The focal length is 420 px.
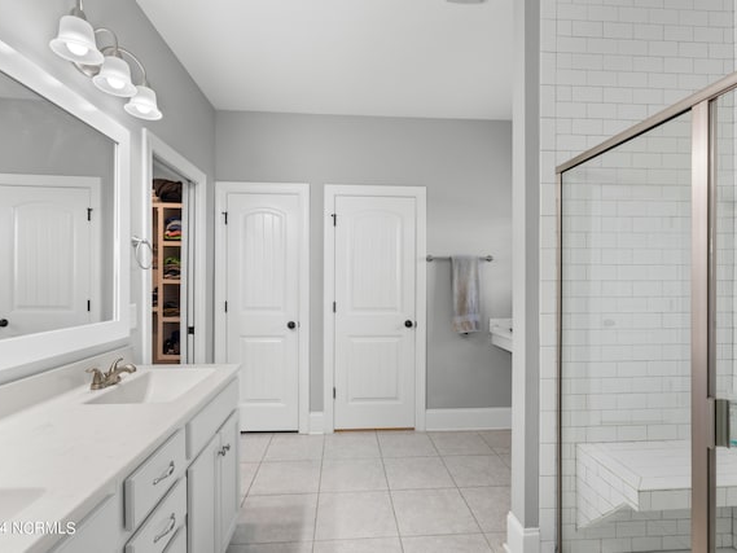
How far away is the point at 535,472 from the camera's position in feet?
6.04

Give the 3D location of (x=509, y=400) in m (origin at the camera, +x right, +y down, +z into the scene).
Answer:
(1.22, 1.07, 3.62)

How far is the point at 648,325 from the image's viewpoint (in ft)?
4.76

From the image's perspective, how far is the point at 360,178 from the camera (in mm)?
3530

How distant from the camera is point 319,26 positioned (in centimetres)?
231

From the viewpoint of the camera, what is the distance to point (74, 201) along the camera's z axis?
1634 millimetres

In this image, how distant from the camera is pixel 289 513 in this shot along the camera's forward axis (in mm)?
2274

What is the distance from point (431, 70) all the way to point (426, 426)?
273cm

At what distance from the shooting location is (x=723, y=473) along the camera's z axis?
116cm

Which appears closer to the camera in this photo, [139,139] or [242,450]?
[139,139]

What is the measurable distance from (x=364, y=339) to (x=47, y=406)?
7.83 feet

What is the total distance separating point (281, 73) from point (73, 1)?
54.0 inches

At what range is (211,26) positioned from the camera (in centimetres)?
232

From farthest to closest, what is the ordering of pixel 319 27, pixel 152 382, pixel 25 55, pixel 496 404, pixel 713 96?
pixel 496 404 > pixel 319 27 > pixel 152 382 > pixel 25 55 > pixel 713 96

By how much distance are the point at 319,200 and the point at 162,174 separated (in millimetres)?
1166

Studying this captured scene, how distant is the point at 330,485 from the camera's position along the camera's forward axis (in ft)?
8.49

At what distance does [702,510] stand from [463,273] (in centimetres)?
242

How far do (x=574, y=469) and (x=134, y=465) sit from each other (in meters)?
1.64

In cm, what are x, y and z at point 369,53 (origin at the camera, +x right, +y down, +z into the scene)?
(1, -136, 258)

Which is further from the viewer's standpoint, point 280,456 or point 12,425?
point 280,456

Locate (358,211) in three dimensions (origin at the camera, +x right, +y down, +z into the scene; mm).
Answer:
(-84, -540, 3519)

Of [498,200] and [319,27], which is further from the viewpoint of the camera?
[498,200]

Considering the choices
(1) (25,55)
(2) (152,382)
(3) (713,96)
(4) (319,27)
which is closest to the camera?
(3) (713,96)
